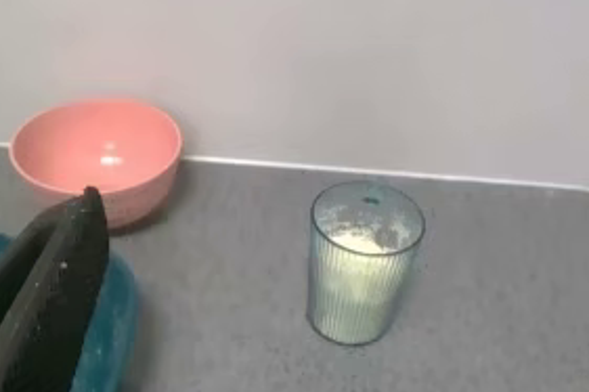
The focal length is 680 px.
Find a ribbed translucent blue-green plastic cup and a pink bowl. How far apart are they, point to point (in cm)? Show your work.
Ribbed translucent blue-green plastic cup: pixel (365, 214), depth ~ 51.9 cm
Pink bowl: pixel (99, 143), depth ~ 65.1 cm
Difference in the image plane ~ 25.3 cm
Depth difference = 65.1 - 51.9 = 13.2 cm
Straight-line distance = sqrt(difference in the image plane**2 + depth difference**2) = sqrt(25.3**2 + 13.2**2) = 28.5 cm
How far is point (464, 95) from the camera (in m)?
0.655
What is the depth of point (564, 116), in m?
0.669
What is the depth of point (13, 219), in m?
0.632
